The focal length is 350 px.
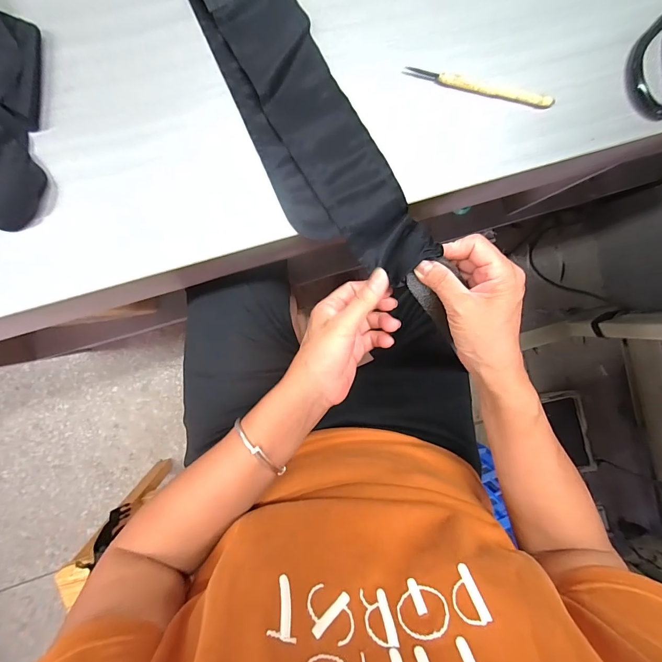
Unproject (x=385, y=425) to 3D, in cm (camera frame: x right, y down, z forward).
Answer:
(8.3, 14.4, 52.7)

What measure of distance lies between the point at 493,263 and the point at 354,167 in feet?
0.493

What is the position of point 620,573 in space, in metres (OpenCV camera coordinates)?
(0.232, 0.194, 0.276)

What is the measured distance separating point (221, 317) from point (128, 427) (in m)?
0.788

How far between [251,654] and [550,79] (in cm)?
50.5

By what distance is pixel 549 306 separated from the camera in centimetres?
110.2

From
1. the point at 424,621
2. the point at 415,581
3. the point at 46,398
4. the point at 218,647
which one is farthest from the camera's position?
the point at 46,398

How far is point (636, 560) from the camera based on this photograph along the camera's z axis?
95.1 centimetres

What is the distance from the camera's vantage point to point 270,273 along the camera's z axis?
43.2cm

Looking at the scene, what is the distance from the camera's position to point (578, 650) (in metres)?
0.186

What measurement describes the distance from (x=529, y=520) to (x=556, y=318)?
94.5 centimetres

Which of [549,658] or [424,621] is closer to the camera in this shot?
[549,658]

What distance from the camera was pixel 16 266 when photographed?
0.988 feet

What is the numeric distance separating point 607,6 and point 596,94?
0.090 metres

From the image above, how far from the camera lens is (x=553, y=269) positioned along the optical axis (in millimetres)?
1104

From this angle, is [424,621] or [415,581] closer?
[424,621]

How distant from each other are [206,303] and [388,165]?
0.263 meters

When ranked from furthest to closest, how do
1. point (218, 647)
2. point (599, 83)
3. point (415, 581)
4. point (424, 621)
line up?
point (599, 83)
point (415, 581)
point (424, 621)
point (218, 647)

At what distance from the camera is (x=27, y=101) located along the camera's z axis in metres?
0.286

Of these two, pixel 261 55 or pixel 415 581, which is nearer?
pixel 415 581

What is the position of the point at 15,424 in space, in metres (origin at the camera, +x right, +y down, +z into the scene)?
(-0.885, 0.262, 0.968)

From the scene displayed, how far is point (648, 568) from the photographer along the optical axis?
0.925 m

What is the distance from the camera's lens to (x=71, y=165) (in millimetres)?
297
